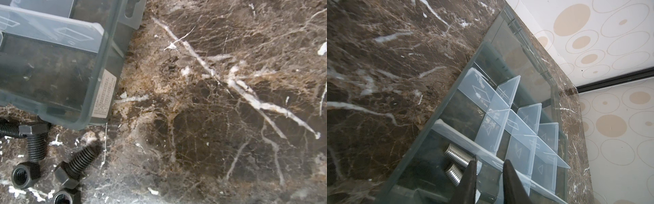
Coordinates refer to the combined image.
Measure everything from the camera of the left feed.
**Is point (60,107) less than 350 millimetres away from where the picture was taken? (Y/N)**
Y

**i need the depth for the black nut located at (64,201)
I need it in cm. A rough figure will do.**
16

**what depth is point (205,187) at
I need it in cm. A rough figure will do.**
15

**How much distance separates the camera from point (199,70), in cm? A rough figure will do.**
17

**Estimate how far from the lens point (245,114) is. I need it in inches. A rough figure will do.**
6

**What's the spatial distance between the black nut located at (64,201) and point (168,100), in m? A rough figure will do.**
0.13

